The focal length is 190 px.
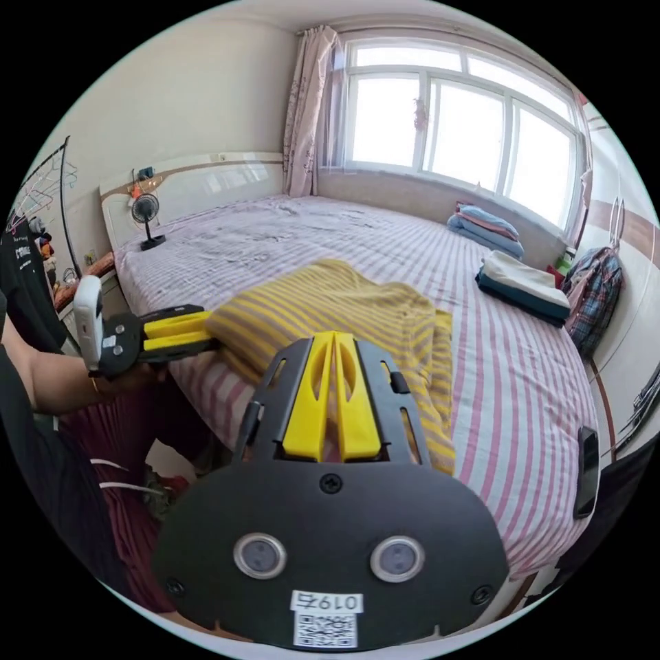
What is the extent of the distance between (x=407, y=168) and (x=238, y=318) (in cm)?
280.3

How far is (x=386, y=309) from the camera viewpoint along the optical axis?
0.400 metres

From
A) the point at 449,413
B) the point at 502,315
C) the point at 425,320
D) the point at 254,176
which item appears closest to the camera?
the point at 449,413

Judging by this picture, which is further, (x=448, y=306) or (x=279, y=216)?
(x=279, y=216)

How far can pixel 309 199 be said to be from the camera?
216.4 centimetres

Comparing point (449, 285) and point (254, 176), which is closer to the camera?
point (449, 285)

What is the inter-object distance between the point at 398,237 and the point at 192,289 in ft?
3.664

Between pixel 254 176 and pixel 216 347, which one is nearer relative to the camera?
pixel 216 347

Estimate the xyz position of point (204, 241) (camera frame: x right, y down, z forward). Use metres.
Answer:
(-0.777, -0.563, 0.935)

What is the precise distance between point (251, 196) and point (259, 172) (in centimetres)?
36.9

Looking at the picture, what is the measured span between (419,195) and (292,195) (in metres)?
1.764

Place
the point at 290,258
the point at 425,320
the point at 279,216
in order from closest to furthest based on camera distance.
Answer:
1. the point at 425,320
2. the point at 290,258
3. the point at 279,216

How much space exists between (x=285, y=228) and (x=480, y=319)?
3.805ft

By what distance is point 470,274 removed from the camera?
757 millimetres

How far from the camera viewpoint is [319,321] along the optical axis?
1.042 feet

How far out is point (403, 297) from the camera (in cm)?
42.2

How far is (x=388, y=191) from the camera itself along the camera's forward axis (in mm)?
2017

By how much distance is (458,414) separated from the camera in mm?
269

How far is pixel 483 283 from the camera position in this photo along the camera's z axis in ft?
2.063

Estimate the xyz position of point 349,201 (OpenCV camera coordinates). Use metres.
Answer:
(0.240, -1.876, 2.330)

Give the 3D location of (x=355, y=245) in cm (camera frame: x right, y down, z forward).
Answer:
(10.9, -42.8, 86.9)

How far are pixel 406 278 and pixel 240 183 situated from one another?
8.380 ft

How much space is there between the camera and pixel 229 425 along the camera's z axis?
0.923 ft
